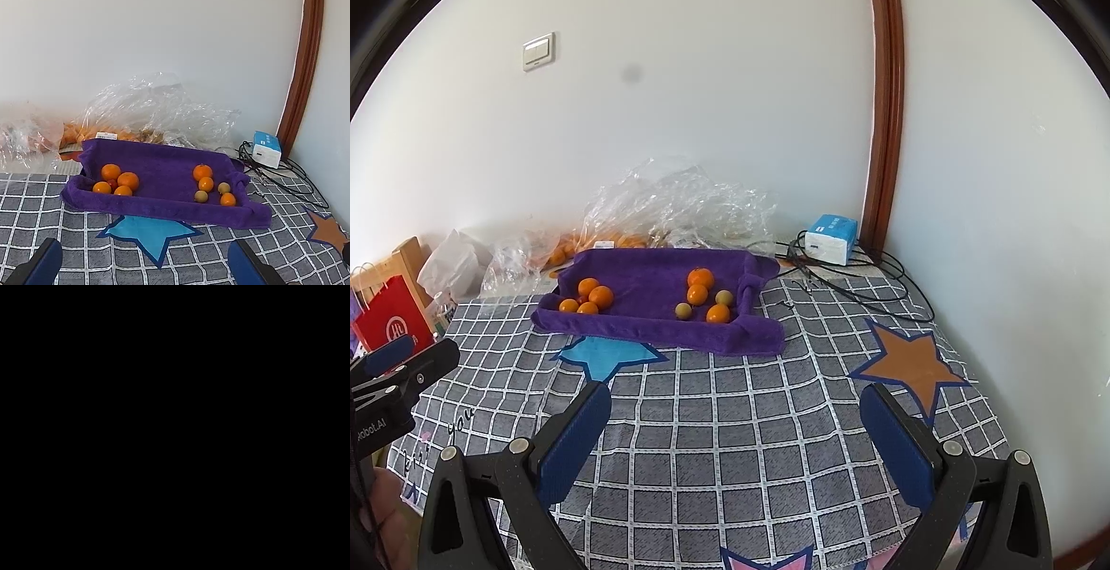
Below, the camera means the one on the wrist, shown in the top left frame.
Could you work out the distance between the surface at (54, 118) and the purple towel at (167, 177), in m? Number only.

0.373

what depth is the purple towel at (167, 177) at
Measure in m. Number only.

0.478

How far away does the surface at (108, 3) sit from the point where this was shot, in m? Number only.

0.499

